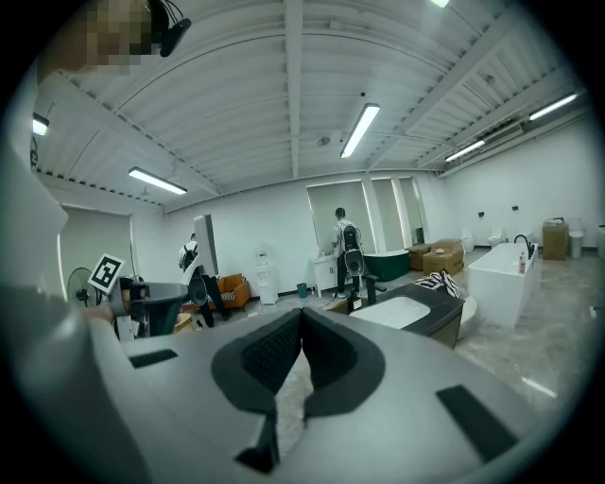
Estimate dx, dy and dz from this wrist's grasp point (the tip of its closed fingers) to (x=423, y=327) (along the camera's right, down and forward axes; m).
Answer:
(0.557, 0.348, 0.361)

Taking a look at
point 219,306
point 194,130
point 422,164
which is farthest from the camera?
point 422,164

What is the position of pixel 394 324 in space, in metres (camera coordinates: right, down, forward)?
(0.468, 0.435, 0.588)

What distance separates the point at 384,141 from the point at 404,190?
1903 mm

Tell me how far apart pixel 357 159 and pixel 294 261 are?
2.816 metres

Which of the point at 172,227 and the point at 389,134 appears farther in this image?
the point at 172,227

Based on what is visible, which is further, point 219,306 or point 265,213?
point 265,213

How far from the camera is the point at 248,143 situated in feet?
6.066

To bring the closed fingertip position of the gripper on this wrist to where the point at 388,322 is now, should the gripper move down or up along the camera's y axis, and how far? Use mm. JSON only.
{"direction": "down", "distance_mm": 385}

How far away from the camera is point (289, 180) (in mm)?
3067

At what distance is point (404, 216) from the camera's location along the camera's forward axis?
3.398 meters

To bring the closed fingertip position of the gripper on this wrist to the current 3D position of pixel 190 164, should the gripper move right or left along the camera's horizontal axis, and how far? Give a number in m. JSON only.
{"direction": "left", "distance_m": 1.846}

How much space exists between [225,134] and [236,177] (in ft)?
4.299

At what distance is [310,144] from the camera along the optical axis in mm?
2225

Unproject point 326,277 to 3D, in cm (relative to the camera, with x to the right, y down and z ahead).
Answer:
(47.7, 76.4, 277.5)

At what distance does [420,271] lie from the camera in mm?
2665

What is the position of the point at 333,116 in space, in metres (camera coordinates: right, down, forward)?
(0.429, -1.729, 1.622)

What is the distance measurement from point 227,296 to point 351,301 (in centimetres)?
258.0

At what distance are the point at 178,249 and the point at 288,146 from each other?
3539 mm

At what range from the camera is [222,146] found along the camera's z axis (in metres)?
1.758

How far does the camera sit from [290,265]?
3192 mm

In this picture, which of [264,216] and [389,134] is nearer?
[389,134]

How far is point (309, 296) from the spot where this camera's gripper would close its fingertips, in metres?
3.017

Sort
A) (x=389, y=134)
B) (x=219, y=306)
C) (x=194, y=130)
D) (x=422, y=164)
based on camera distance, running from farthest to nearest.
1. (x=422, y=164)
2. (x=219, y=306)
3. (x=389, y=134)
4. (x=194, y=130)

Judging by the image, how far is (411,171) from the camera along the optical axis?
3480 mm

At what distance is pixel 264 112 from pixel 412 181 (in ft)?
14.503

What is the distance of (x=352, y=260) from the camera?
2408 mm
